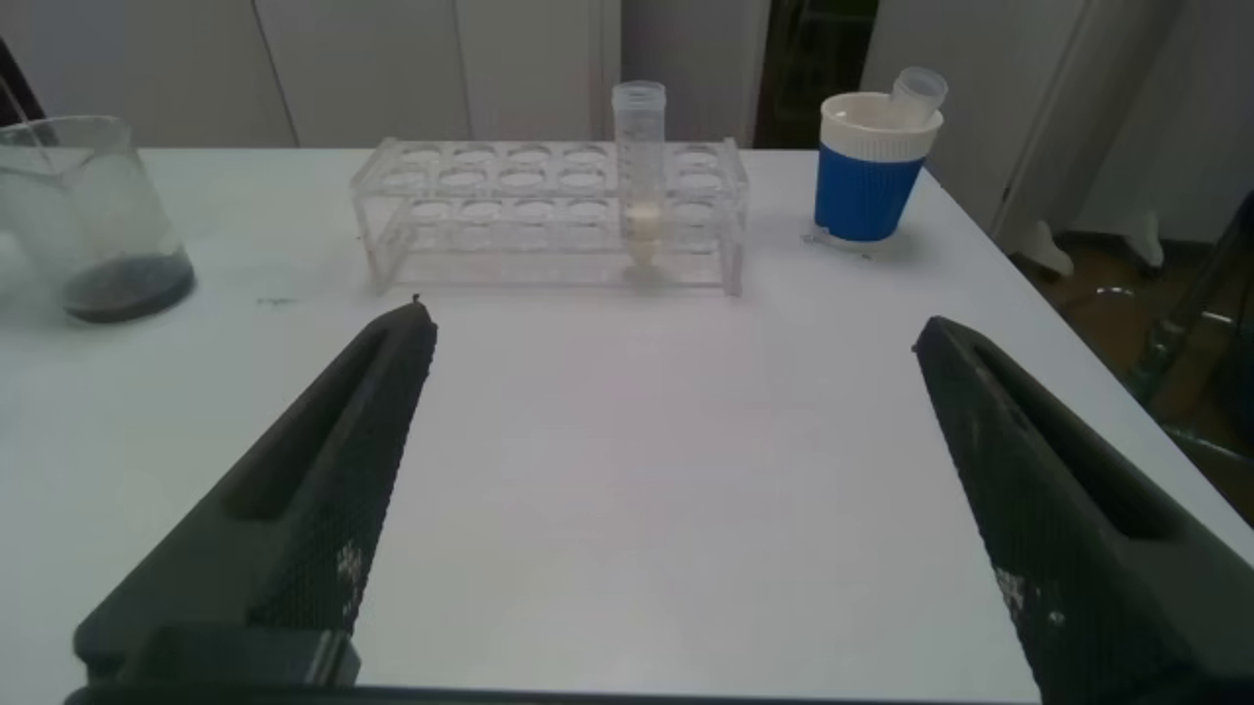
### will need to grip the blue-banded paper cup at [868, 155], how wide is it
63 mm

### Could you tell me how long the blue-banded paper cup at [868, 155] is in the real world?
104 mm

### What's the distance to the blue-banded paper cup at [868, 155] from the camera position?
407 mm

